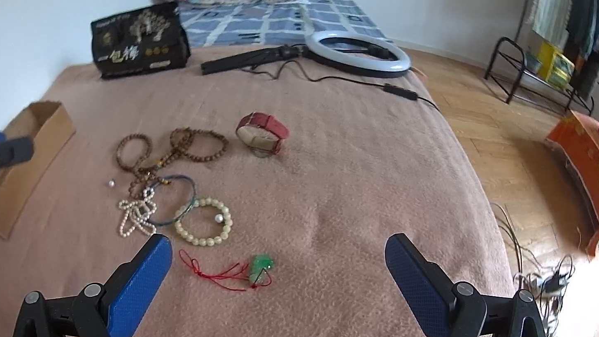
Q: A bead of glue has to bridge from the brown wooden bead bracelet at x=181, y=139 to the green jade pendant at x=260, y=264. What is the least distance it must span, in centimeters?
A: roughly 13.9cm
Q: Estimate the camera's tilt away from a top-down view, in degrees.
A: roughly 42 deg
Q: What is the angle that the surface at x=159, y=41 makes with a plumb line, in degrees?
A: roughly 20 deg
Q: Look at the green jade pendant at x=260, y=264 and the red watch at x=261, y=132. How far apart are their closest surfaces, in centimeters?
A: roughly 12.7cm
